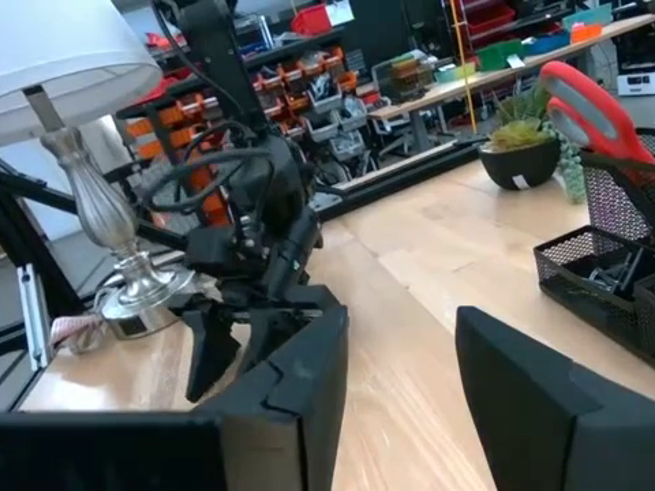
ok so point (415, 98) and point (307, 220), which one is further away from the camera in this shot
Return JSON.
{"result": "point (415, 98)"}
Work out which of point (341, 156) and point (134, 220) is closer to the camera. Return JSON.
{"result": "point (134, 220)"}
How do point (190, 236) and point (235, 332) compare, which is closer to the camera? Return JSON.
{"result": "point (190, 236)"}
